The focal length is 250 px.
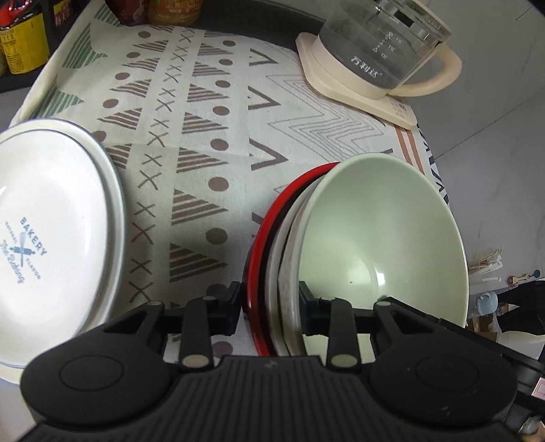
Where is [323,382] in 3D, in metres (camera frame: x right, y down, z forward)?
(0.013, 0.037, 0.051)

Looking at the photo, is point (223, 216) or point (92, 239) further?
point (223, 216)

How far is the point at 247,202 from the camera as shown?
0.224m

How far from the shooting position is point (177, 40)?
0.848 ft

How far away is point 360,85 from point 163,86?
25.6cm

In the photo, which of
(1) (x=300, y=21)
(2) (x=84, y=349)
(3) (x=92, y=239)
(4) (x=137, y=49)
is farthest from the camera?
(1) (x=300, y=21)

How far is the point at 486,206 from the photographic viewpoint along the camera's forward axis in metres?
0.677

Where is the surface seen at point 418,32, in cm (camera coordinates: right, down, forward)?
(18.2, -23.7, 20.0)

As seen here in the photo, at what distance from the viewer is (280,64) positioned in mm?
305

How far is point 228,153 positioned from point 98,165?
0.401 ft

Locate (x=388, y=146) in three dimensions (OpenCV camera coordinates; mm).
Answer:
(179, -121, 341)

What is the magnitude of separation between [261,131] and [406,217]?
0.168 meters

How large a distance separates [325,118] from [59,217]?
31.3 cm

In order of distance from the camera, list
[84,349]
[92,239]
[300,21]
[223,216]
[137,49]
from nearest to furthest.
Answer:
[84,349] → [92,239] → [223,216] → [137,49] → [300,21]

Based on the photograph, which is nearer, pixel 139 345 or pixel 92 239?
pixel 139 345

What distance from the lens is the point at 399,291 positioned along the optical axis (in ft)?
0.601

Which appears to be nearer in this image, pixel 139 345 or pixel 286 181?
pixel 139 345

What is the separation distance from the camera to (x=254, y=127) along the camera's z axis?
0.254 meters

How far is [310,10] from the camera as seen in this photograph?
33.1cm

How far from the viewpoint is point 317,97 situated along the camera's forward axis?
311 mm

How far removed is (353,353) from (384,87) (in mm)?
363

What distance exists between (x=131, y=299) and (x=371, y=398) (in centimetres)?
17.4

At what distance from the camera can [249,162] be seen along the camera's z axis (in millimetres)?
238
